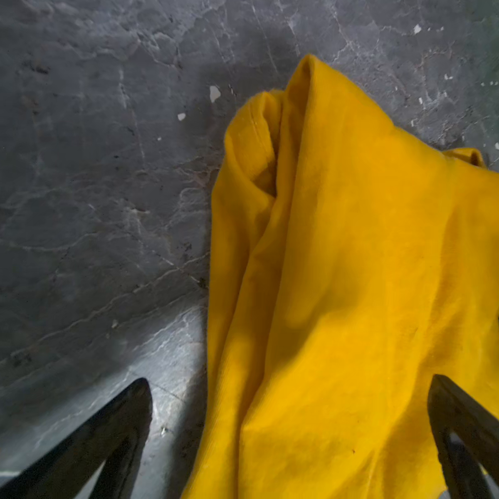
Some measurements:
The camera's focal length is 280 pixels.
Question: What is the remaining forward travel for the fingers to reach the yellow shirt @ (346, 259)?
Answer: Around 1.5 inches forward.

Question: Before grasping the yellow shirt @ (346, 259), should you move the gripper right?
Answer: yes

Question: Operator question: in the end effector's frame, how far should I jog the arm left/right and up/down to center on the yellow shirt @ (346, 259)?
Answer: Shift 0.9 inches right and 1.1 inches up.

